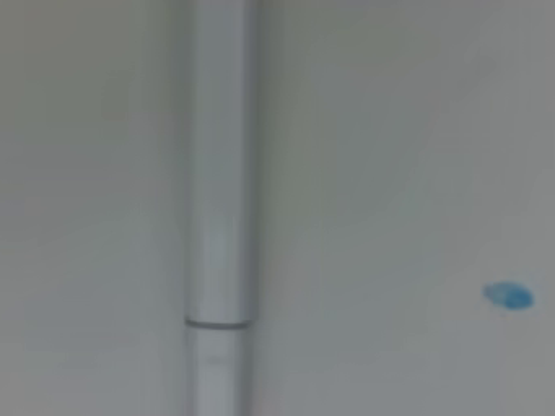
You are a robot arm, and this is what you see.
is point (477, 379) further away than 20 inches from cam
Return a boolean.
False

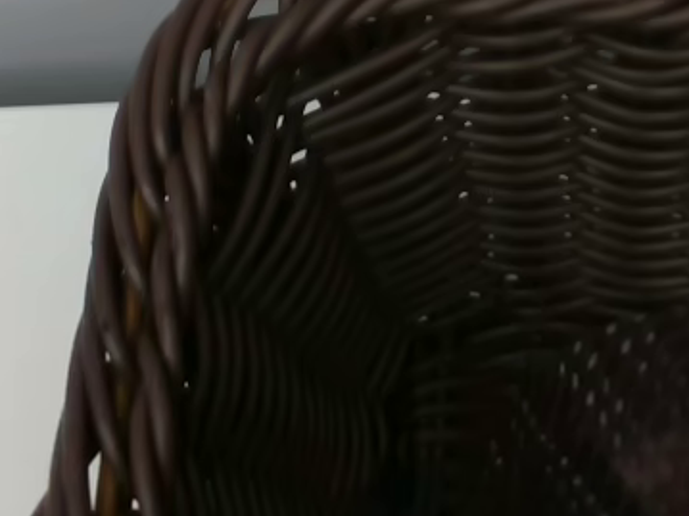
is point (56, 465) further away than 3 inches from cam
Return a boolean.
True

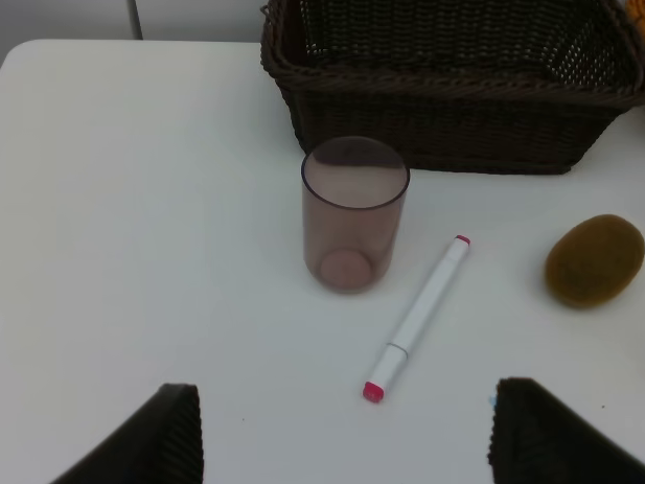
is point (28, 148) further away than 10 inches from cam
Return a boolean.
True

